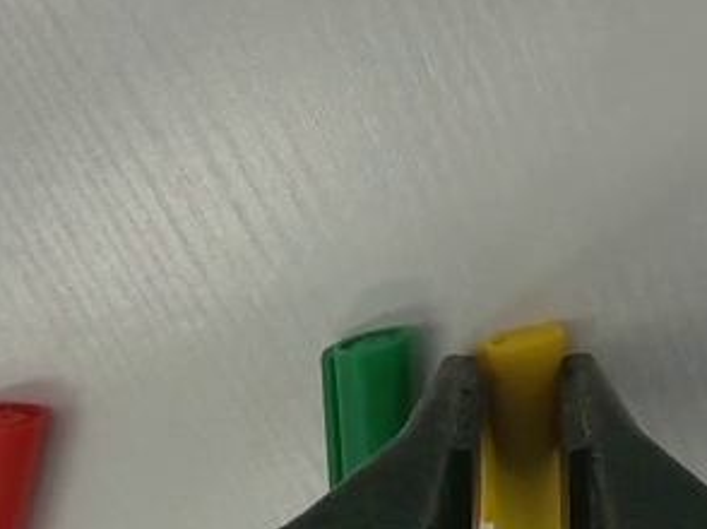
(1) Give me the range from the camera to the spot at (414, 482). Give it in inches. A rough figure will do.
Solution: I'd say 4 inches.
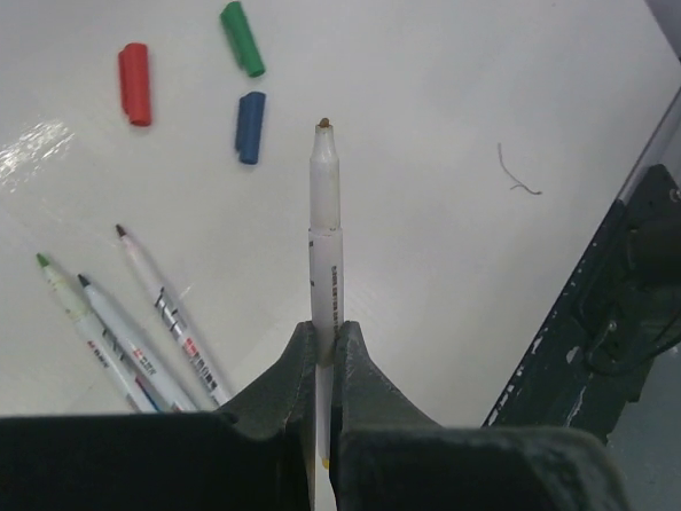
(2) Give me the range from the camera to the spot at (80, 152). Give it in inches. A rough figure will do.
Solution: I'd say 9 inches.
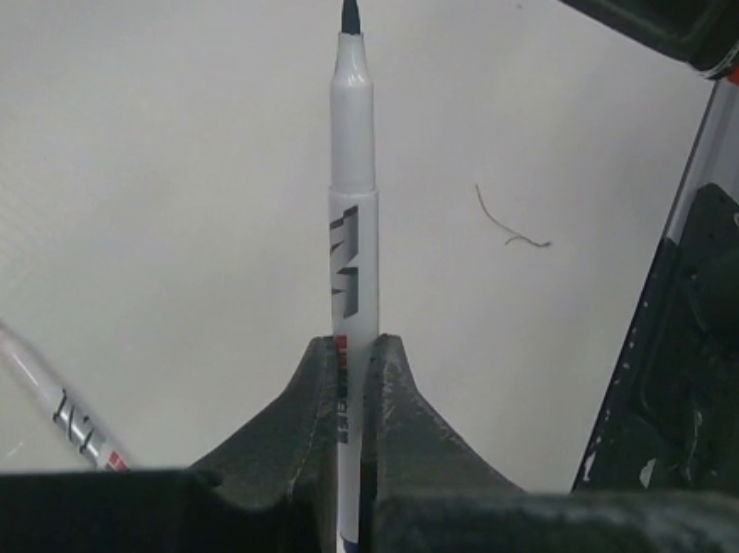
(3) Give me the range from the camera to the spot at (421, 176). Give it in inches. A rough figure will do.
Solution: I'd say 14 inches.
